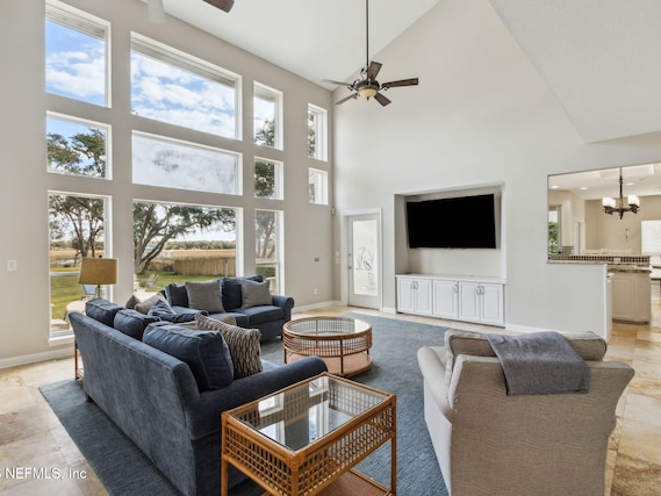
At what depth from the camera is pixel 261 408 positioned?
1.87 meters

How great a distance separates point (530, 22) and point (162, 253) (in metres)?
5.15

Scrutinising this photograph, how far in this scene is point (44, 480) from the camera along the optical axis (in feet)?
6.70

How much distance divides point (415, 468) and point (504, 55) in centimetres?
585

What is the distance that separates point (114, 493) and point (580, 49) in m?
4.14

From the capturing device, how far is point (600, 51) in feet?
8.34

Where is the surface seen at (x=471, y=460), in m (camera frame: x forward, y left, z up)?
(1.68, -0.68, -1.02)

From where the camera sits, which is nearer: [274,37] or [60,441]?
[60,441]

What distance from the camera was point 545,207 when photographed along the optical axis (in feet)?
16.7

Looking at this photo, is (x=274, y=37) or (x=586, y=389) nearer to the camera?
(x=586, y=389)

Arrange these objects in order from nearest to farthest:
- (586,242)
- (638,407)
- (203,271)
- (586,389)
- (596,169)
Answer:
1. (586,389)
2. (638,407)
3. (596,169)
4. (203,271)
5. (586,242)

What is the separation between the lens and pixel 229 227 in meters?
6.14

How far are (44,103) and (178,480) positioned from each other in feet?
15.0

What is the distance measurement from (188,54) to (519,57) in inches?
200

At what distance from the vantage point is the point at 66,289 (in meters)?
4.45

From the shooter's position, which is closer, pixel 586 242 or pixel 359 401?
pixel 359 401

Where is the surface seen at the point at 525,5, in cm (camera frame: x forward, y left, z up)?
(211, -118, 147)

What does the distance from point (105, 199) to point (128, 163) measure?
58 centimetres

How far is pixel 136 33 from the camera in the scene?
4.93 metres

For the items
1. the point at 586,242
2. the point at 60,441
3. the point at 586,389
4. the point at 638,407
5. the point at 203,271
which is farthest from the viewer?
the point at 586,242

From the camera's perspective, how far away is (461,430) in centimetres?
165

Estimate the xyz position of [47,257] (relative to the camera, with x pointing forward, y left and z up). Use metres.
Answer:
(4.22, 3.44, -0.11)

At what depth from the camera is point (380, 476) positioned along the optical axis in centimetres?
202
